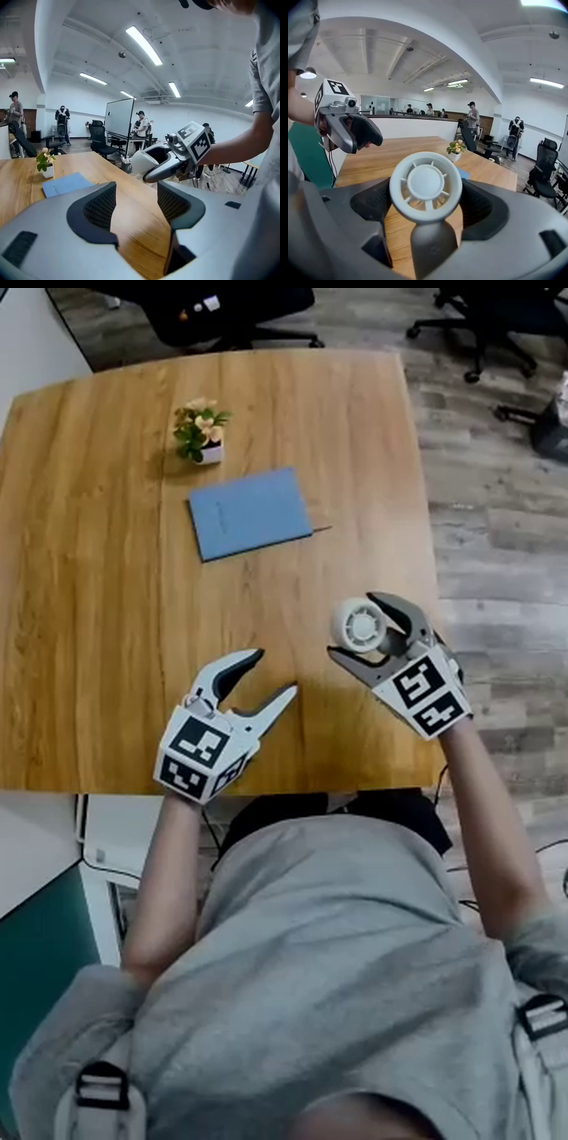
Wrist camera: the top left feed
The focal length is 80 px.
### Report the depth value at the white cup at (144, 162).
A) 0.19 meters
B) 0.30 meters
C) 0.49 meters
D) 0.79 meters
A

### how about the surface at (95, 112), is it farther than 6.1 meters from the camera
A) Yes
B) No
B

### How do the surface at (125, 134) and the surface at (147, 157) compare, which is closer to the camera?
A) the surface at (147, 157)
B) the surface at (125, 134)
A

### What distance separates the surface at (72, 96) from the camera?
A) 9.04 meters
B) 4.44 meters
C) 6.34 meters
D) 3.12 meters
D

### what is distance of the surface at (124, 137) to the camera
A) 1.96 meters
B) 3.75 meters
A

